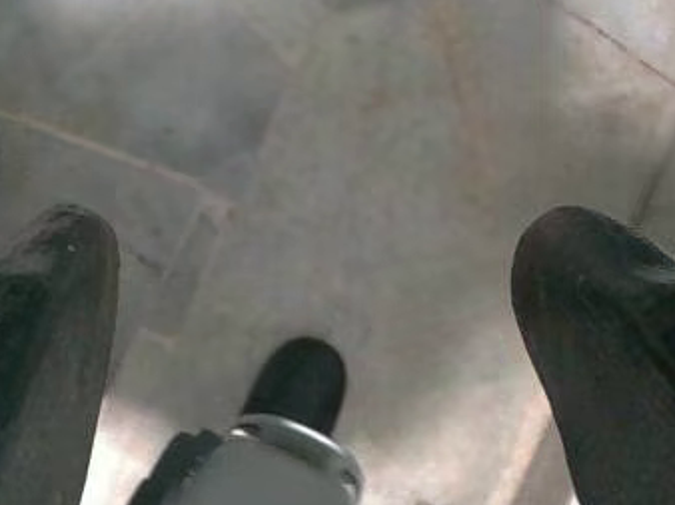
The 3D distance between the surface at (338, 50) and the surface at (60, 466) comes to 59 cm.
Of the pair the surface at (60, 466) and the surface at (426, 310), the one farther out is the surface at (426, 310).
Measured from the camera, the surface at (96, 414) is 9 cm away.
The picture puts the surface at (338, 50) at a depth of 64 cm.
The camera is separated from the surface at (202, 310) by 65 cm.
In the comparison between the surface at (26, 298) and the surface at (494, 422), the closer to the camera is the surface at (26, 298).
